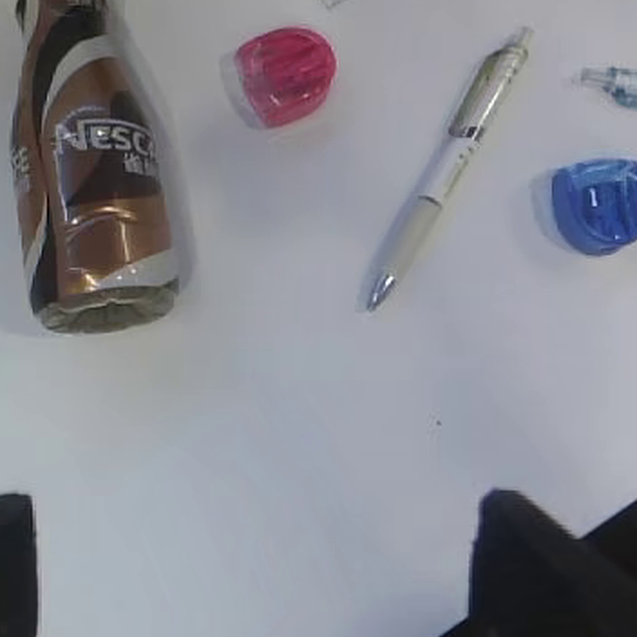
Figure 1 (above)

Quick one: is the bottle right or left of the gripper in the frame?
left
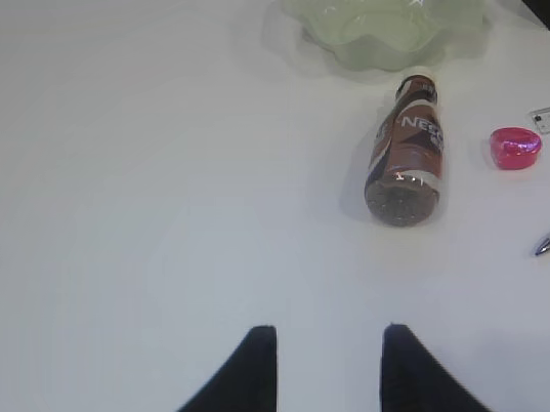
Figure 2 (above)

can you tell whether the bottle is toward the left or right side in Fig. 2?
right
